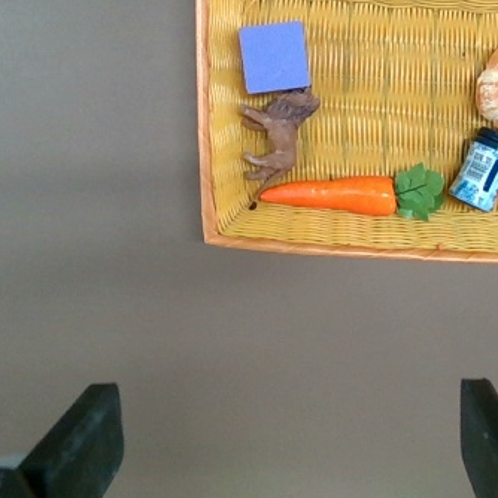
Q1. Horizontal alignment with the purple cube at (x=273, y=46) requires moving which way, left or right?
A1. Left, that's it.

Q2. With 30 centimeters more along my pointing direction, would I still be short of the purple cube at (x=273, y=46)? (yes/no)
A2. yes

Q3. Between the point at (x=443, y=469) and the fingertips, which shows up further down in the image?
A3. In the image, the point at (x=443, y=469) appears further down.

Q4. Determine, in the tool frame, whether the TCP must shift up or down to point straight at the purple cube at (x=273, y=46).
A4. Shift up.

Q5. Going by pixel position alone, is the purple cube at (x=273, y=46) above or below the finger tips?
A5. The purple cube at (x=273, y=46) appears above the finger tips in the image.

